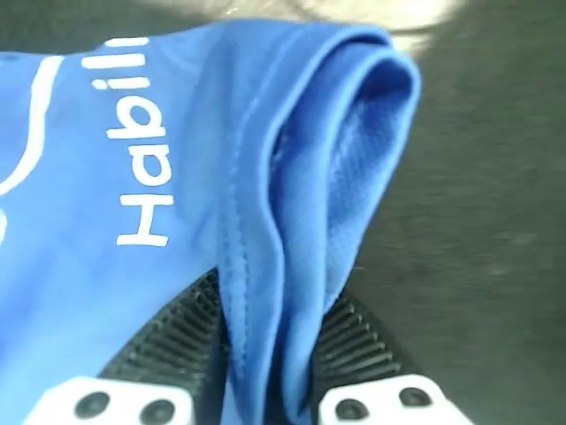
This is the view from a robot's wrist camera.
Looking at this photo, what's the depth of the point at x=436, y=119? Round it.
16 centimeters
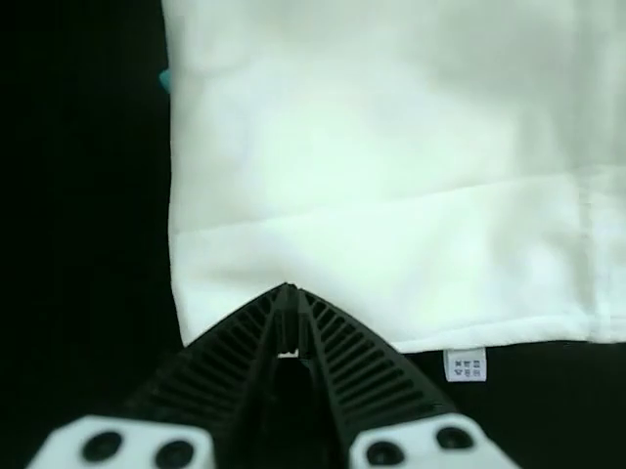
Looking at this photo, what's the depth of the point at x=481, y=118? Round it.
18 centimeters
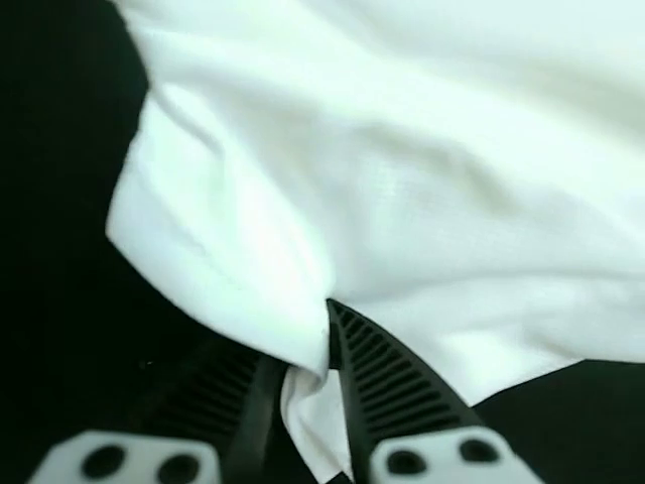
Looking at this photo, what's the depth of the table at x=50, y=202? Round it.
11 centimeters
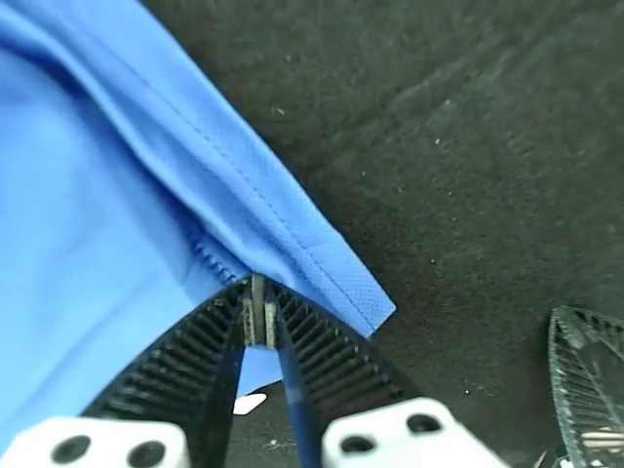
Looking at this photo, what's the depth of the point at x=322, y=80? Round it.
15 centimeters
